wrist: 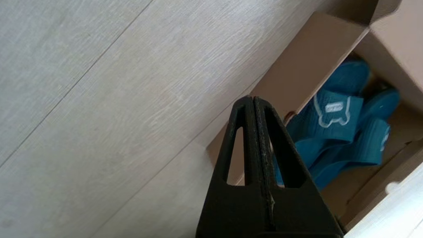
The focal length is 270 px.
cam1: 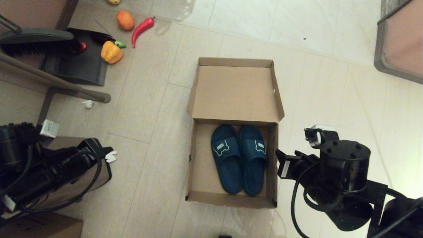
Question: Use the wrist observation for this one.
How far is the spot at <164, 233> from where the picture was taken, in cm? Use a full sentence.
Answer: The spot at <164, 233> lies at roughly 58.4 cm from the camera.

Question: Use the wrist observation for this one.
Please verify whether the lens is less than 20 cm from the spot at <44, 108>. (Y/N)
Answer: N

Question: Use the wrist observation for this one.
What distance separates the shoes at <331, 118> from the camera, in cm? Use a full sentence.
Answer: The z-distance from the camera to the shoes at <331, 118> is 44.5 cm.

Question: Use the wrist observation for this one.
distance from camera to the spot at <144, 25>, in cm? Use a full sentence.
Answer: From the lens, the spot at <144, 25> is about 37.9 cm away.

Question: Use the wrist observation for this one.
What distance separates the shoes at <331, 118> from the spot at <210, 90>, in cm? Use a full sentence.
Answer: As the crow flies, the shoes at <331, 118> to the spot at <210, 90> is 21.1 cm.

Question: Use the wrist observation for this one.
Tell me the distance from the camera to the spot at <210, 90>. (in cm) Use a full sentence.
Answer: The depth of the spot at <210, 90> is 44.7 cm.

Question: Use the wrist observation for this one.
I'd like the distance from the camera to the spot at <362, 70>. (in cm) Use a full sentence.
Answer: The camera depth at the spot at <362, 70> is 45.7 cm.

